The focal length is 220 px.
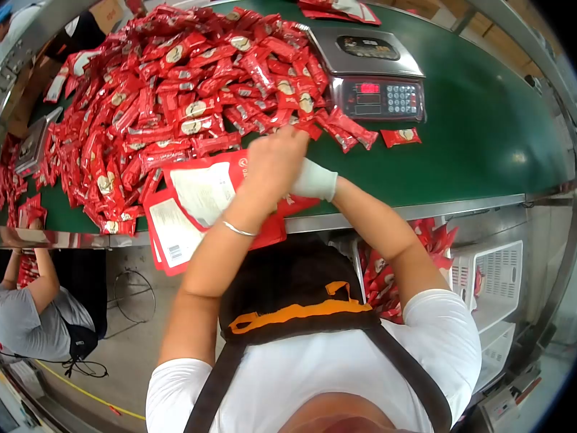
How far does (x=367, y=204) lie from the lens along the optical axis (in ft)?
1.207

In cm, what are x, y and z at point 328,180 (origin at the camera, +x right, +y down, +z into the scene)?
(6.7, -5.9, 35.8)

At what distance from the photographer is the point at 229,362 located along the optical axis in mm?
219

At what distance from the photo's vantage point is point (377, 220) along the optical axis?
37.0 centimetres

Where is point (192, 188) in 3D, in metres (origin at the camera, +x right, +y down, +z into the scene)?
(-0.178, -0.053, 0.381)

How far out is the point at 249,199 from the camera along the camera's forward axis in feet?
0.961

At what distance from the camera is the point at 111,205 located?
426 millimetres

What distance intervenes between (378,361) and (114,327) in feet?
5.219

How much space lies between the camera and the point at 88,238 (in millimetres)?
466

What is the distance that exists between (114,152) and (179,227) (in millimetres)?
290

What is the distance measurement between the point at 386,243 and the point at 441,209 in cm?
35.8

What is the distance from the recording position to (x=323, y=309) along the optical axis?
0.300 m

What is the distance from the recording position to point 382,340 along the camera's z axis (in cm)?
21.8

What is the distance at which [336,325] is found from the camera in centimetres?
26.2

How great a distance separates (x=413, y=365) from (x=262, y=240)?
1.255 feet

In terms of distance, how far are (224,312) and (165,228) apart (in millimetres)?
270

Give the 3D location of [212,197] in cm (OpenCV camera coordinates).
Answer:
(-13.6, -3.4, 37.8)

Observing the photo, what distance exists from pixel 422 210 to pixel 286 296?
45.0 cm
